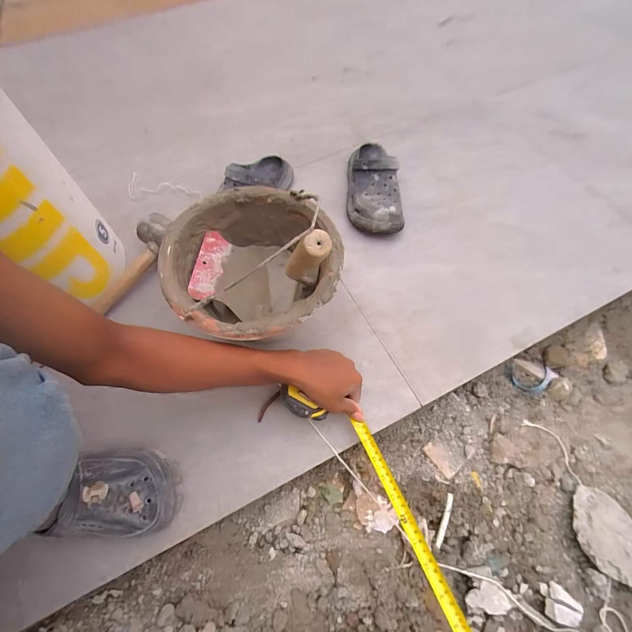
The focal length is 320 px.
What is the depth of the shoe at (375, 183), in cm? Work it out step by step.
Opposite edges: (368, 142), (377, 234)
Actual span parallel to the image plane ≈ 18.9 cm
Span in the image = sqrt((377 - 368)^2 + (234 - 142)^2) = 92 px
Depth = focal length * actual span / span in the image = 320 * 18.9 / 92 = 65.7 cm
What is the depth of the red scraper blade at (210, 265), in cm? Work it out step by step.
Opposite edges: (219, 232), (196, 300)
Actual span parallel to the image plane ≈ 10.9 cm
Span in the image = sqrt((219 - 196)^2 + (300 - 232)^2) = 72 px
Depth = focal length * actual span / span in the image = 320 * 10.9 / 72 = 48.4 cm
